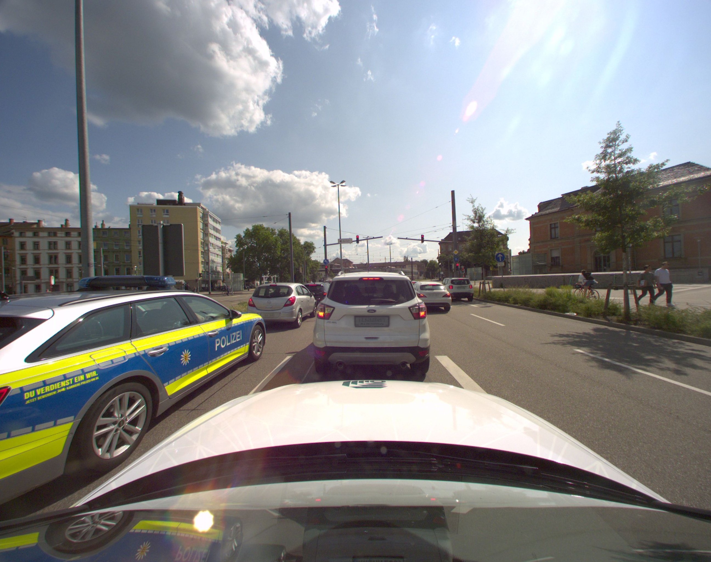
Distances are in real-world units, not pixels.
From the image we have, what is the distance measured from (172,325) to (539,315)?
1194 centimetres

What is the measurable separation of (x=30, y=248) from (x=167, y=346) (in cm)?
9829

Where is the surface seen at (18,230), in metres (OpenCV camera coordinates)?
(-81.08, -11.48, 63.06)

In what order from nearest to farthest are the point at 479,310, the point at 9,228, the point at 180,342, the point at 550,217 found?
the point at 180,342 → the point at 479,310 → the point at 550,217 → the point at 9,228

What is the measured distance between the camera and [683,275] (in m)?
25.2

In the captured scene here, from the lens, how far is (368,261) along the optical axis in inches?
3014

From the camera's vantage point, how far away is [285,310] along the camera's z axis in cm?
832

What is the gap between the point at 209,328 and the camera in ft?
12.0

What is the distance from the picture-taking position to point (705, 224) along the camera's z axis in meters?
28.4

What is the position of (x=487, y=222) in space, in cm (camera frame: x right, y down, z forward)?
(941, -412, 1965)

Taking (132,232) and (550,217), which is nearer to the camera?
(550,217)

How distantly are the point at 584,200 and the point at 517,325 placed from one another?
15.8ft

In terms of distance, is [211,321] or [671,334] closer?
[211,321]

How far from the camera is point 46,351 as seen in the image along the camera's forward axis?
76.7 inches

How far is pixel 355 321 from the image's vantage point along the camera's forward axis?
3.79 metres

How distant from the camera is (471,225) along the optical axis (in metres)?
20.5

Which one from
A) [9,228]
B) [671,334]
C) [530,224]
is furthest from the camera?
[9,228]

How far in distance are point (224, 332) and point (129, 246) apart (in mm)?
85986

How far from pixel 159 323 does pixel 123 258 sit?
86.5 meters

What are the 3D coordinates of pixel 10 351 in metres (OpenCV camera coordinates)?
(-2.27, 0.46, 1.72)

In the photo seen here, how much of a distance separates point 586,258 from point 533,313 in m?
36.3

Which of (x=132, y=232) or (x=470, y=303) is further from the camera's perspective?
(x=132, y=232)

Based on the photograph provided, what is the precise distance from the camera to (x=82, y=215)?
5728 mm
